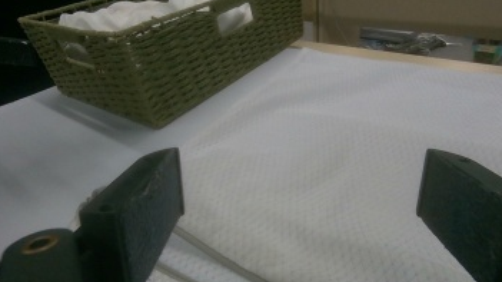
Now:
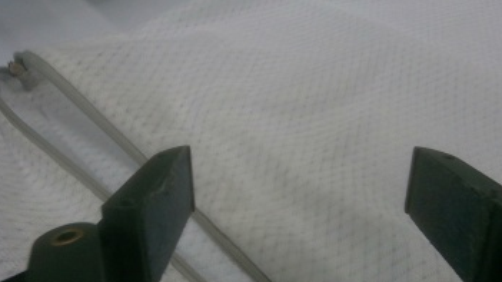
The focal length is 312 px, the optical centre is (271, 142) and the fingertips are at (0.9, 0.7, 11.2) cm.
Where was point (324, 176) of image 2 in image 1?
[331, 227]
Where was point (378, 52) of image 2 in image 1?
[346, 136]
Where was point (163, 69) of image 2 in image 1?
[199, 179]
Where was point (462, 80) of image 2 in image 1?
[409, 142]
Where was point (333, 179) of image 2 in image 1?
[338, 228]
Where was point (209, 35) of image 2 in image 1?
[223, 149]
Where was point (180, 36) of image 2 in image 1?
[202, 154]
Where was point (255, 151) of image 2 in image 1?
[278, 221]
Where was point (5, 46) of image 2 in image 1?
[71, 193]
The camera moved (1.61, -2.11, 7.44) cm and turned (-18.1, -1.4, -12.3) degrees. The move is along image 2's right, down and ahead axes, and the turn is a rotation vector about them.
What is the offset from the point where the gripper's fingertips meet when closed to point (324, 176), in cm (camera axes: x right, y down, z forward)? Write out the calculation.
Same point in image 1: (331, 227)
Lens distortion: small
Without the rotation = (331, 227) rotated by (18.1, 1.4, 12.3) degrees = (328, 138)
Parallax in y = 138 - 176 = -38 px
Pixels from centre = 138 - 142 = -4 px
Depth = (focal length * move down - pixels from centre * move ahead) / parallax = (312 * (-2.11) - (-4) * 7.44) / (-38) = (-658.32 - (-29.76)) / (-38) = -628.56 / (-38) = 16.5 cm
Right of the camera = (x - centre x) * depth / focal length = (324 - 271) * 16.5 / 312 = 2.8 cm
Down from the camera = (y - centre y) * depth / focal length = (176 - 142) * 16.5 / 312 = 1.8 cm
Offset = (right, down, depth) - fingertips = (2.8, 1.8, 16.5) - (0.9, 0.7, 11.2) = (1.9, 1.1, 5.3) cm
Between the fingers? no
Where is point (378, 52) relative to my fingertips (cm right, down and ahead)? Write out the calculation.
Same point in image 1: (346, 136)
Lens distortion: small
Without the rotation = (346, 136) rotated by (18.1, 1.4, 12.3) degrees = (369, 52)
Parallax in x = 369 - 378 = -9 px, too small to triangulate
Depth ≈ 24.3 cm
Right of the camera = (x - centre x) * depth / focal length = (378 - 271) * 24.3 / 312 = 8.3 cm
Down from the camera = (y - centre y) * depth / focal length = (52 - 142) * 24.3 / 312 = -7.0 cm
Offset = (right, down, depth) - fingertips = (8.3, -7.0, 24.3) - (0.9, 0.7, 11.2) = (7.4, -7.7, 13.1) cm
Between the fingers? no
